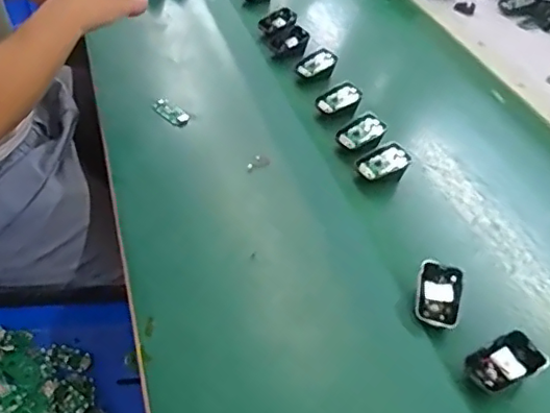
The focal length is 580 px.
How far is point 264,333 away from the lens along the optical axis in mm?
629

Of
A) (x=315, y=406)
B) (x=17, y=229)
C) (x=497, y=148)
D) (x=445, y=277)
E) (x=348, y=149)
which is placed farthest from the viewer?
(x=497, y=148)

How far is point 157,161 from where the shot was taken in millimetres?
781

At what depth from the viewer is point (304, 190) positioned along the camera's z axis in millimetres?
794

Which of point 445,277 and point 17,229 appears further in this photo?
point 17,229

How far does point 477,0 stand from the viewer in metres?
1.328

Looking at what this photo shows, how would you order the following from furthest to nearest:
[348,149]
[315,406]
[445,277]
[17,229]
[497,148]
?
[497,148] → [348,149] → [17,229] → [445,277] → [315,406]

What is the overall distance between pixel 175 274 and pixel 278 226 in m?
0.155

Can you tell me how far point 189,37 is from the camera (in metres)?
1.112

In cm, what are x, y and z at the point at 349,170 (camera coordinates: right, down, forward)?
(10.2, -5.1, 84.6)

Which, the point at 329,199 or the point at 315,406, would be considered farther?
the point at 329,199

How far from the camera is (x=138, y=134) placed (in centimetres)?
82.1

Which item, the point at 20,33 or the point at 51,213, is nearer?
the point at 20,33

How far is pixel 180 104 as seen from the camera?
910 millimetres

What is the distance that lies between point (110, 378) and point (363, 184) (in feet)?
1.448

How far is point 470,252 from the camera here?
0.752 m

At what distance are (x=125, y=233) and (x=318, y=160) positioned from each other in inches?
11.96

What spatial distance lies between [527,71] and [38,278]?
0.929 m

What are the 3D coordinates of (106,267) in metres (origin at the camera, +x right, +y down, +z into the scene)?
(-0.239, 0.087, 0.802)

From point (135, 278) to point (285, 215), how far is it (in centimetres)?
21.6

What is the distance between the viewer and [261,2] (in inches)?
46.95

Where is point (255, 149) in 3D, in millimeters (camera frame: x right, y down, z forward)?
(-29, -81, 825)

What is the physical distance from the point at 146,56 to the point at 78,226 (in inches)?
15.24
